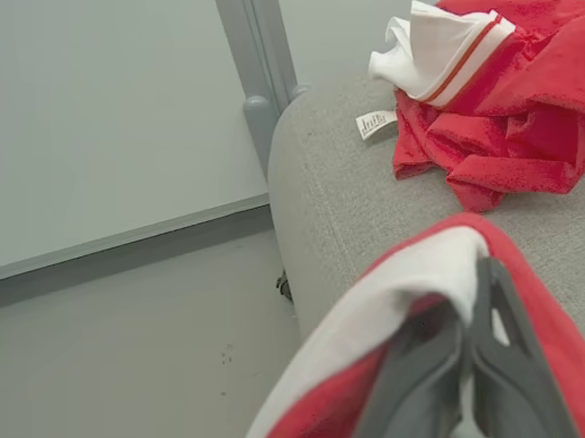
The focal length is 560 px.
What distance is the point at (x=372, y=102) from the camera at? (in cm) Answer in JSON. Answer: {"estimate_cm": 48.4}
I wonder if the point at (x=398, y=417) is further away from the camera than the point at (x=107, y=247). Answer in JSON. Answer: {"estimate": false}
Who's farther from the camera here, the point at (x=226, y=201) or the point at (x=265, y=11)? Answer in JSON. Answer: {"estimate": "point at (x=226, y=201)"}
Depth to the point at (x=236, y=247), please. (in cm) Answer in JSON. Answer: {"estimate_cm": 96.7}
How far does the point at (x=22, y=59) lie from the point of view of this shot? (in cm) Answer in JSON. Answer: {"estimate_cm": 78.8}
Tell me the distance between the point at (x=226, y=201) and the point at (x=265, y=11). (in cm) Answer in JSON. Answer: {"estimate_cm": 29.8}
